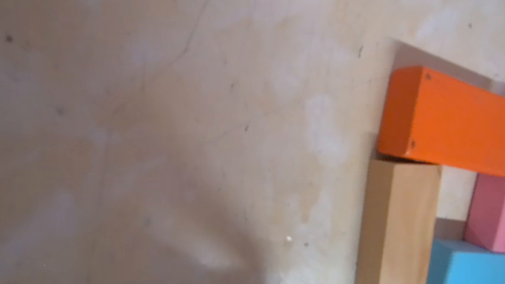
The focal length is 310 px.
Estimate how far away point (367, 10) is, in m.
0.108
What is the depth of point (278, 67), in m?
0.098
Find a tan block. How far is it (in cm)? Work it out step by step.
Position in the image: (393, 261)
Endpoints: (356, 261), (429, 271)
Size in pixels = √((429 - 356)² + (271 - 261)²) = 74 px
Actual size ≈ 2.9 cm
Depth = focal length · actual size / size in pixels = 310 · 2.9 / 74 = 12.1 cm
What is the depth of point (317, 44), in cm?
10.2
